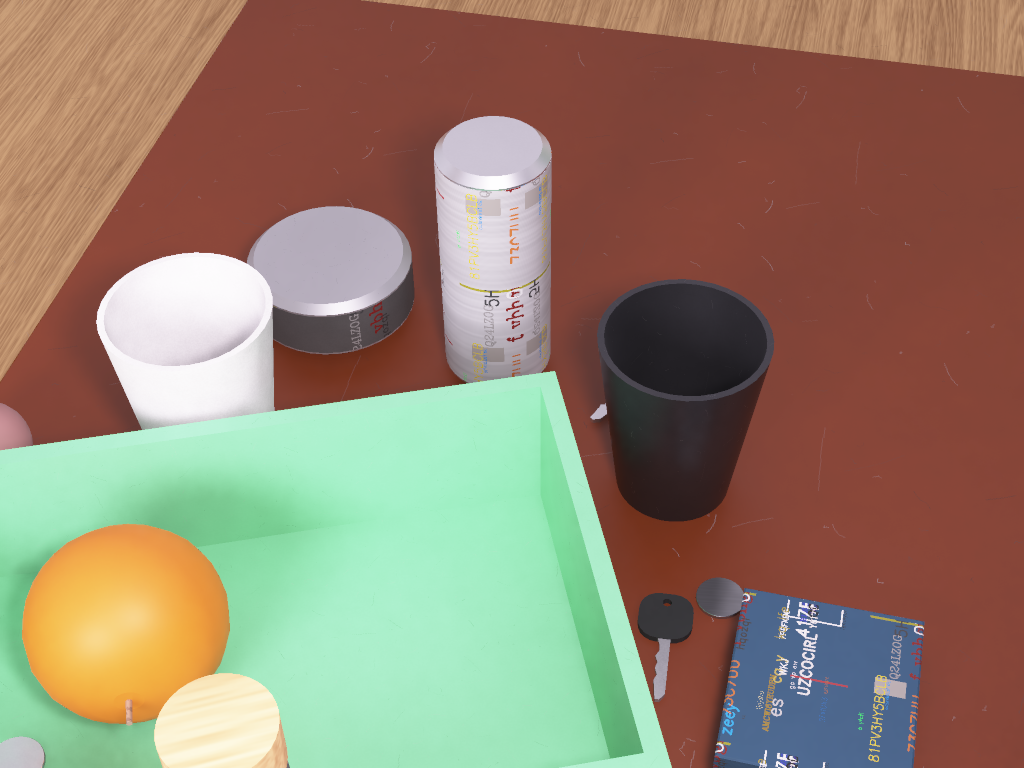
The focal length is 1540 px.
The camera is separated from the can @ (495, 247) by 27.6 inches.
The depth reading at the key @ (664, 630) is 26.2 inches.
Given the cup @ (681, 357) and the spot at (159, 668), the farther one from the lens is the cup @ (681, 357).
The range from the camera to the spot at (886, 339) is 31.3 inches.
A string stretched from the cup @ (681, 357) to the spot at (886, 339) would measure 5.5 inches.
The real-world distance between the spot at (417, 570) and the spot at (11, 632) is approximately 7.0 inches.
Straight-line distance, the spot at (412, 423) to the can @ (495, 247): 3.6 inches.
